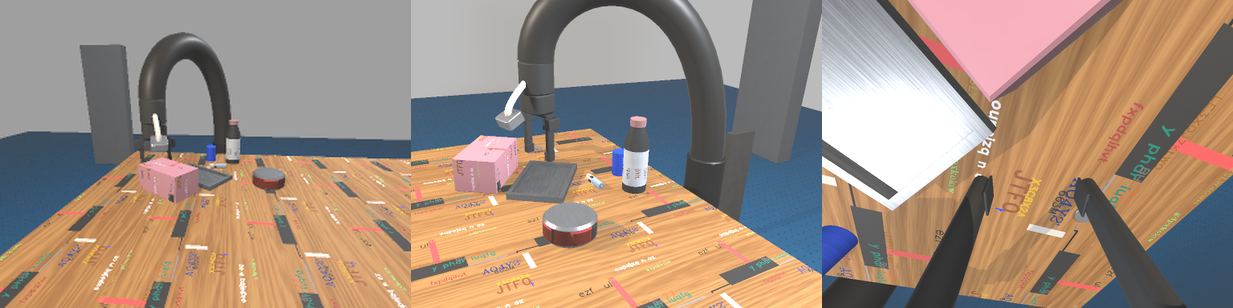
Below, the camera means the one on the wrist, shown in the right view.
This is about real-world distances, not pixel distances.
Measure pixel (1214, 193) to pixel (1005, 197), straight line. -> 2008 mm
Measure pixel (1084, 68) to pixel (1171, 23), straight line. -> 45 mm
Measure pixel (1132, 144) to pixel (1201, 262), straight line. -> 2847 mm
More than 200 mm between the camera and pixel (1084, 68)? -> no
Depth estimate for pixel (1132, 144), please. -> 101 mm
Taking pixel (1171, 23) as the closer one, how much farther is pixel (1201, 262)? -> 1630 mm
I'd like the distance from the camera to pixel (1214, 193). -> 1249 mm
